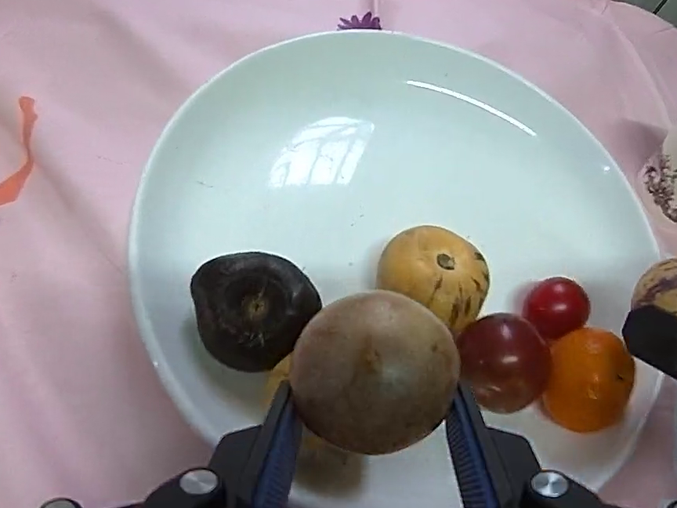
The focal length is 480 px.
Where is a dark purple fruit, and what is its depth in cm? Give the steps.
Pixel: (253, 310)
Edges: (196, 321), (321, 299)
Size in pixels = sqrt((321 - 196)^2 + (321 - 299)^2) = 127 px
True size ≈ 4.8 cm
Distance from the camera = focal length * true size / size in pixels = 480 * 4.8 / 127 = 18.1 cm
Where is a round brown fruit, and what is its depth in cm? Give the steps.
Pixel: (374, 372)
Edges: (294, 346), (452, 399)
Size in pixels = sqrt((452 - 294)^2 + (399 - 346)^2) = 167 px
True size ≈ 3.9 cm
Distance from the camera = focal length * true size / size in pixels = 480 * 3.9 / 167 = 11.2 cm
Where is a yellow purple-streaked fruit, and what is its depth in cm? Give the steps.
Pixel: (436, 274)
Edges: (387, 242), (484, 301)
Size in pixels = sqrt((484 - 387)^2 + (301 - 242)^2) = 114 px
True size ≈ 4.5 cm
Distance from the camera = focal length * true size / size in pixels = 480 * 4.5 / 114 = 18.9 cm
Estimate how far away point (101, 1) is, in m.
0.235
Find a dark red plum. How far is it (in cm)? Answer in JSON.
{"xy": [504, 362], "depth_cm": 17.2}
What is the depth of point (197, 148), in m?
0.200
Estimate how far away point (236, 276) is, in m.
0.170
